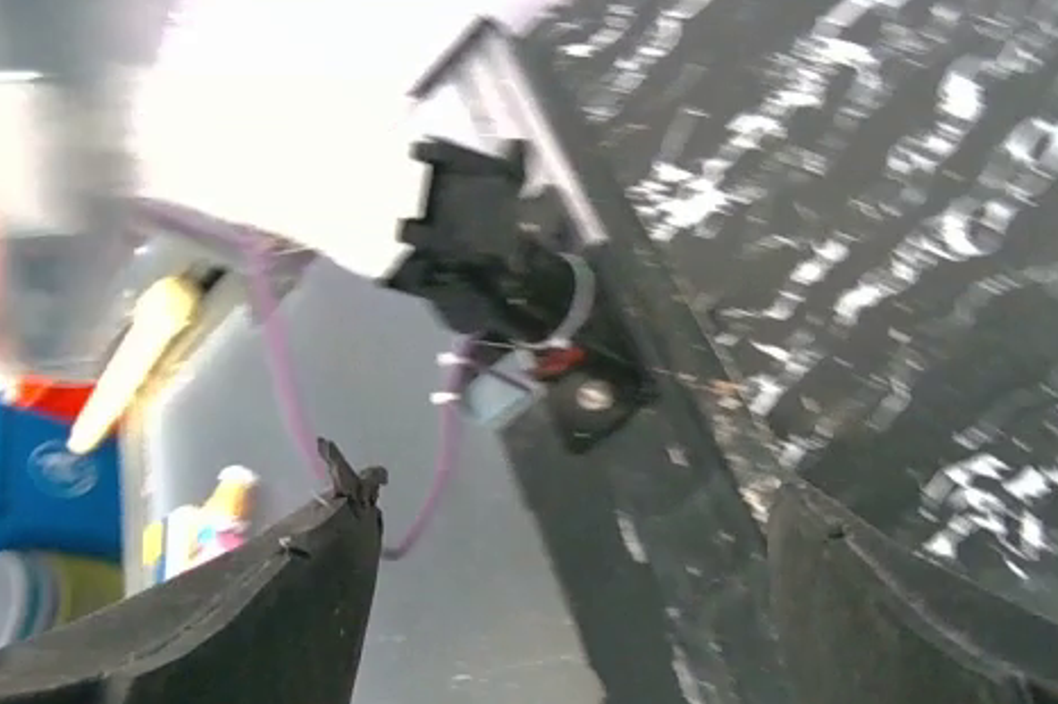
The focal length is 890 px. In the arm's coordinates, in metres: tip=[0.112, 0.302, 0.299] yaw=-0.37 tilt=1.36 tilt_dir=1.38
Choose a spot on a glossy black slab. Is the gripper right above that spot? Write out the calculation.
Glossy black slab: pixel (945, 98)
Going straight down, the gripper lands at: (1019, 666)
Offset right in the picture ≈ 0.019 m, after correcting for the viewing angle (in raw pixels, the point is left of the landing spot)
Offset up in the picture ≈ 0.278 m
Picture right, in the arm's axes = (cos(yaw), sin(yaw)) = (cos(-0.37), sin(-0.37)) = (0.932, -0.362)
Picture up, in the arm's axes = (-sin(yaw), cos(yaw)) = (0.362, 0.932)
Move = offset right × picture right + offset up × picture up = 0.019 × (0.932, -0.362) + 0.278 × (0.362, 0.932) = (0.118, 0.252) m
Goal = tip + move = (0.112, 0.302) + (0.118, 0.252) = (0.230, 0.554) m
Distance to move = √(0.118² + 0.252²) = 0.278 m
Lined up (within 0.02 m)? 0.278 ≥ 0.02, so no
